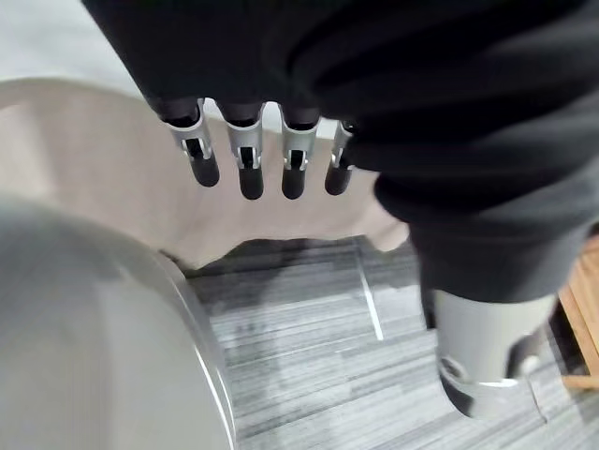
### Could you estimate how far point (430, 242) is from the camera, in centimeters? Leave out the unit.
6.2

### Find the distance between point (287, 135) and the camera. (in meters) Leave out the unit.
0.144

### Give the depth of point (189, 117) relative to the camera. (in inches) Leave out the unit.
4.2

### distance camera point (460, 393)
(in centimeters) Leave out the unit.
7.9

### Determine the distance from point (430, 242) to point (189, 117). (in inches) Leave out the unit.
3.8

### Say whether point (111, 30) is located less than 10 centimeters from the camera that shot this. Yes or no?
Yes

